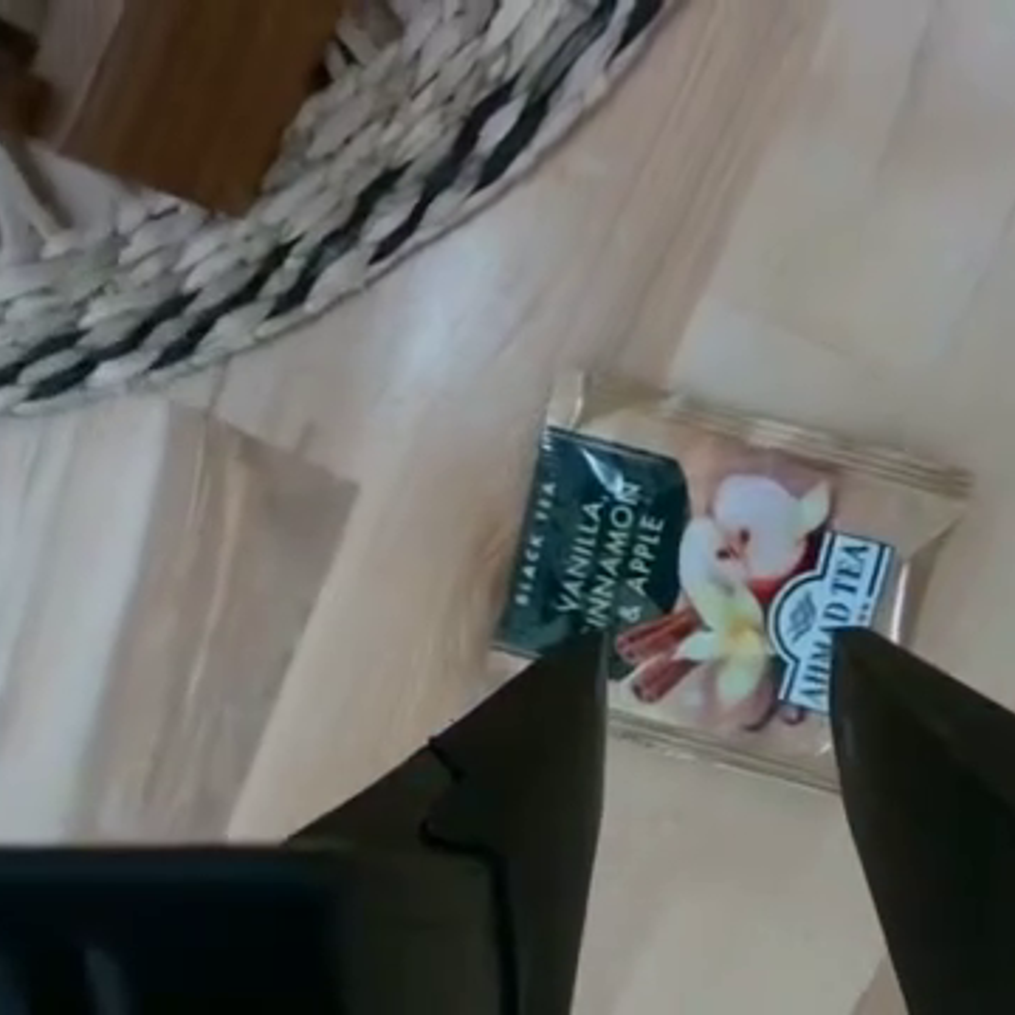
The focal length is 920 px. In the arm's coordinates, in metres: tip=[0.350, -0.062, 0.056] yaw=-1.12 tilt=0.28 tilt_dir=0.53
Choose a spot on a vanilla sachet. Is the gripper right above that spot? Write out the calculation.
Vanilla sachet: at (717, 587)
Where the gripper would land: (703, 596)
Gap right in the image ~ 0.003 m
Gap up in the image ~ 0.002 m
Image right, in the arm's axes = (cos(yaw), sin(yaw)) = (cos(-1.12), sin(-1.12)) = (0.436, -0.900)
Image up, in the arm's axes = (-sin(yaw), cos(yaw)) = (0.900, 0.436)
Move = gap right * image right + gap up * image up = 0.003 * (0.436, -0.900) + 0.002 * (0.900, 0.436) = (0.003, -0.002) m
Target = tip + move = (0.350, -0.062) + (0.003, -0.002) = (0.353, -0.064) m
Length of the move = sqrt(0.003**2 + (-0.002)**2) = 0.004 m
Lined up (within 0.02 m)? 0.004 < 0.02, so yes
